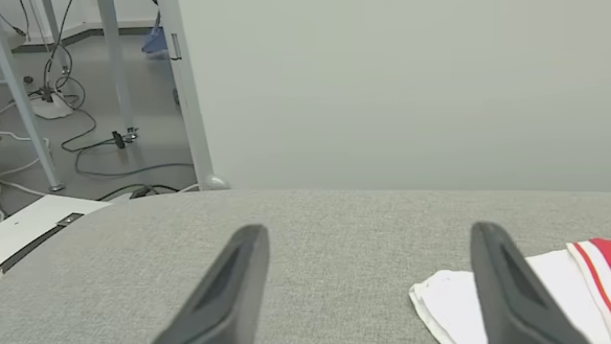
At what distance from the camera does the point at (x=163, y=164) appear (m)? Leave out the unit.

1.467

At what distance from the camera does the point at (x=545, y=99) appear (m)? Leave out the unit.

0.605

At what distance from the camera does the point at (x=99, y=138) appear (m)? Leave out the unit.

1.676

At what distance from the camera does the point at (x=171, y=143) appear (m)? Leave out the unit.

1.593

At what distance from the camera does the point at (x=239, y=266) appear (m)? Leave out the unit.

0.090

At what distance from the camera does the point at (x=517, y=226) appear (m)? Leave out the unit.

0.377

